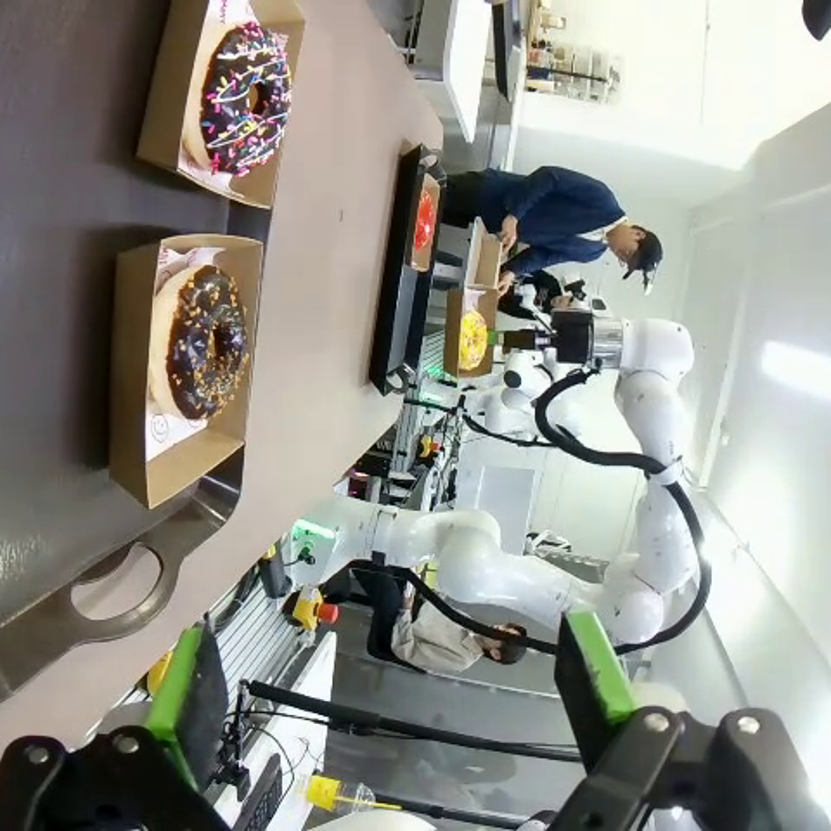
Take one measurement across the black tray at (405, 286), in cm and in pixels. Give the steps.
Physical span ≈ 40.4 cm
Edges: (388, 392), (426, 148)
Apparent span = √((426 − 388)² + (392 − 148)²) = 247 px
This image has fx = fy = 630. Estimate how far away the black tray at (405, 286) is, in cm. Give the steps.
Depth = focal length × physical span / apparent span = 630 × 40.4 / 247 = 103.0 cm
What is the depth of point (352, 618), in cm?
403.2
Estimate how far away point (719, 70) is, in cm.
361.2
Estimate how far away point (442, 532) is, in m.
1.180
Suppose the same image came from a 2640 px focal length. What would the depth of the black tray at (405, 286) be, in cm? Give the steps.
Depth = focal length × physical span / apparent span = 2640 × 40.4 / 247 = 431.8 cm
